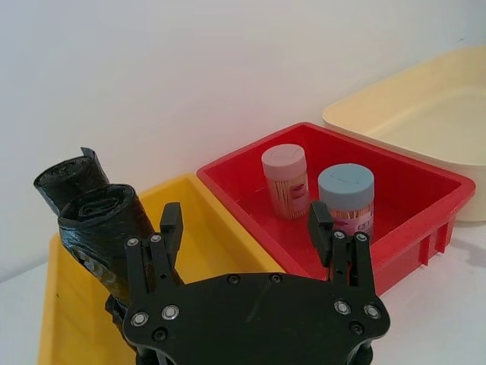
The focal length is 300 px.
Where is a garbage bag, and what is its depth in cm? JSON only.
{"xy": [102, 227], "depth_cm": 17.5}
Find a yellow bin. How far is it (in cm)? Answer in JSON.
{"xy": [216, 227], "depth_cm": 34.8}
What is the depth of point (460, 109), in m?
0.55
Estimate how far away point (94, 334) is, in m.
0.29
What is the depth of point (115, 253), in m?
0.19
